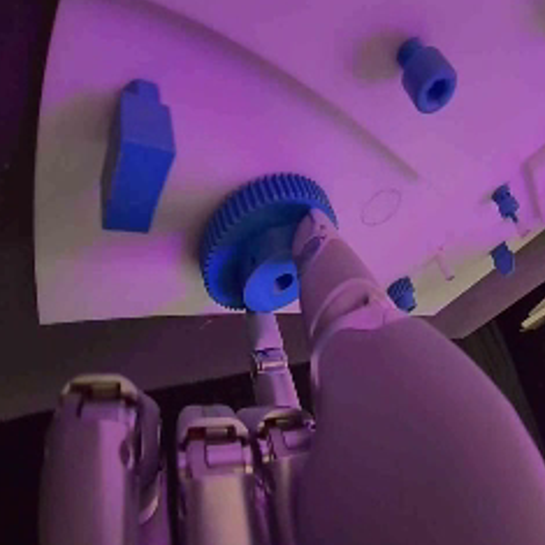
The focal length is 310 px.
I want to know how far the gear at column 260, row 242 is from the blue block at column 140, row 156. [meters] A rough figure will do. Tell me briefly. It comes to 0.06 m.
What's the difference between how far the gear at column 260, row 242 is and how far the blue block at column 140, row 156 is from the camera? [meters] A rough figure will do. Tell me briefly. Estimated 0.05 m.
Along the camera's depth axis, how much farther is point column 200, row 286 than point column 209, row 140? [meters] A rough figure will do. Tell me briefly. Close to 0.06 m.
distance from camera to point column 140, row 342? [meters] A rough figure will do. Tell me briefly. Roughly 0.17 m.
